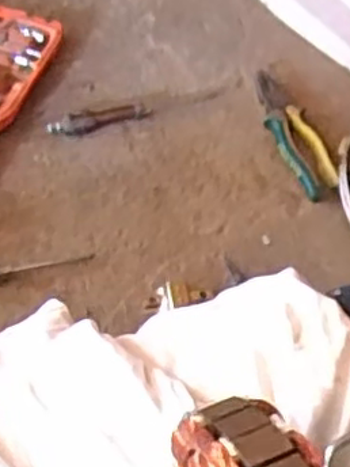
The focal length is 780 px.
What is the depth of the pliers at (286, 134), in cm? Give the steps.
Edges: (255, 74), (332, 193)
Physical size across the view: about 16.6 cm
Size in the image = sqrt((332 - 255)^2 + (193 - 74)^2) = 142 px
Distance from the camera = focal length * physical size / size in the image = 780 * 16.6 / 142 = 91.2 cm
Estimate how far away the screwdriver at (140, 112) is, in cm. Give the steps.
Edges: (51, 135), (222, 88)
Physical size across the view: about 21.2 cm
Size in the image = sqrt((222 - 51)^2 + (135 - 88)^2) = 177 px
Distance from the camera = focal length * physical size / size in the image = 780 * 21.2 / 177 = 93.4 cm
